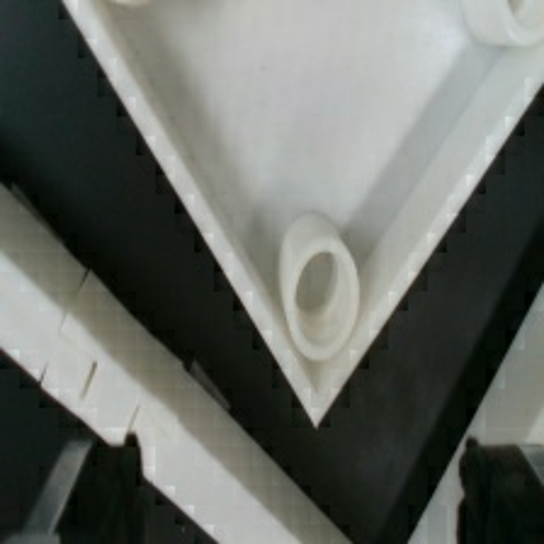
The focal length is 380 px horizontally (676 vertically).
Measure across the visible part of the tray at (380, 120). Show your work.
True size ≈ 14.0 cm
Edge pixels: (191, 212), (479, 41)
Size in the image = sqrt((479 - 191)^2 + (212 - 41)^2) = 335 px
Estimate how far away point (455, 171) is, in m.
0.17
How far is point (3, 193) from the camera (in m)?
0.16
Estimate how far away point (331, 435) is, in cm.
20.9
